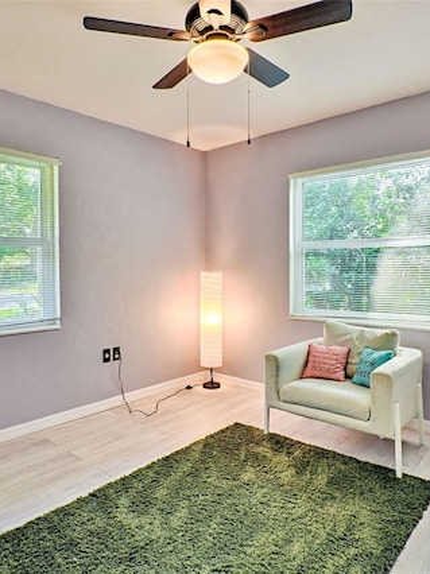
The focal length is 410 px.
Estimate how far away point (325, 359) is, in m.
2.914
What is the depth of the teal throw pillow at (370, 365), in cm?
269.7
